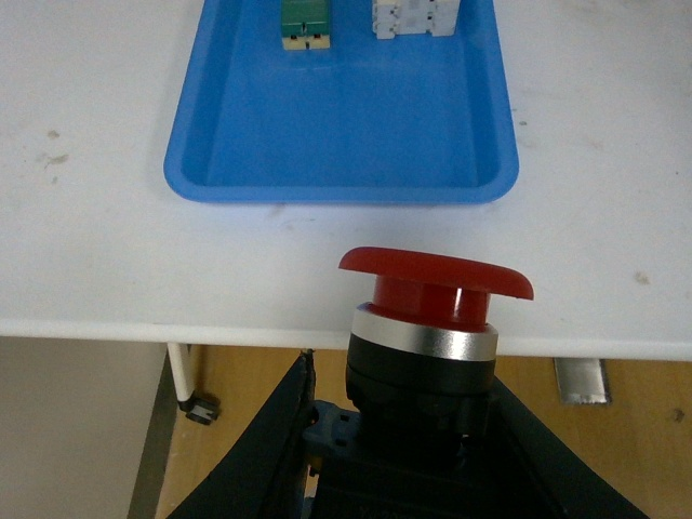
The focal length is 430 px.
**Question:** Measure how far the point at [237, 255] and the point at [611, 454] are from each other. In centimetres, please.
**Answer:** Roughly 95 centimetres.

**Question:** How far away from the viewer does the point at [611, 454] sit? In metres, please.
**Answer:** 0.90 metres from the camera.

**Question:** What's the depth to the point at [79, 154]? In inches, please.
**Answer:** I'd say 15 inches.

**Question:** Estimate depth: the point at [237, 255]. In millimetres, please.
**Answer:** Roughly 332 millimetres.

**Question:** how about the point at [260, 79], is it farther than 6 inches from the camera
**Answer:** Yes.

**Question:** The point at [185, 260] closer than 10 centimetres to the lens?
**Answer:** No.

